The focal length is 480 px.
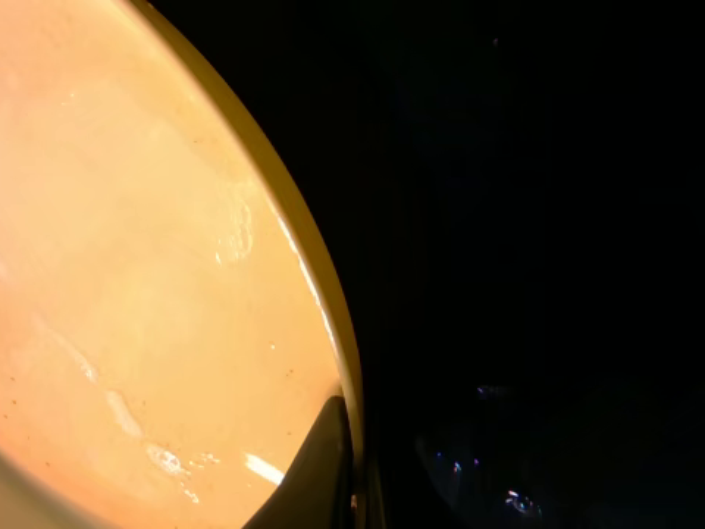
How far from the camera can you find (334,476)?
64mm

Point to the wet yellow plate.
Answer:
[78,265]

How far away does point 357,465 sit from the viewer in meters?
0.070

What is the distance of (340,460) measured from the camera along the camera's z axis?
6.8cm

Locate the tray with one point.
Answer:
[93,221]

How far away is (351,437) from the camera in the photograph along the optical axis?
0.248 feet

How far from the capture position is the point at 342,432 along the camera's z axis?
0.076 m

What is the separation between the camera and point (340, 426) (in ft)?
0.254
